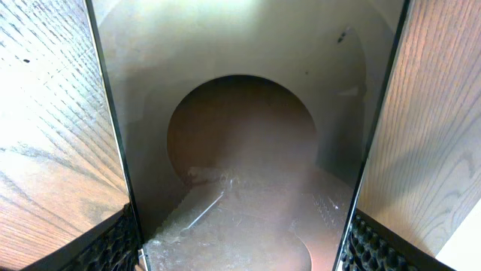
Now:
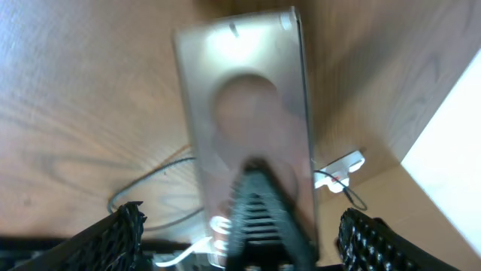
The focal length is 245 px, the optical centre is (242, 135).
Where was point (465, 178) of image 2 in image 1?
out of view
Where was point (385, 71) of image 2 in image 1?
[417, 164]
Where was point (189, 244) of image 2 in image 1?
out of view
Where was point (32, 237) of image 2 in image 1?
out of view
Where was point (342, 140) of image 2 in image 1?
hidden
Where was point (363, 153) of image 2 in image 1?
hidden
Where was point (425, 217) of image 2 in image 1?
out of view
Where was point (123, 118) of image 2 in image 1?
hidden
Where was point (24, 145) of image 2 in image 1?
[87, 196]
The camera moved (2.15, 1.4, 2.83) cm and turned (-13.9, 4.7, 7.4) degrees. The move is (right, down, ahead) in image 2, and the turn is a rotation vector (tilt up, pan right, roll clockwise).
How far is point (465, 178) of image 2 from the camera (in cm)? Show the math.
Same point in image 1: out of view, so can't triangulate
Depth by eye ~ 63.3 cm
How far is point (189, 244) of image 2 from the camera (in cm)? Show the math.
Same point in image 1: out of view, so can't triangulate
Depth by eye ~ 69.3 cm
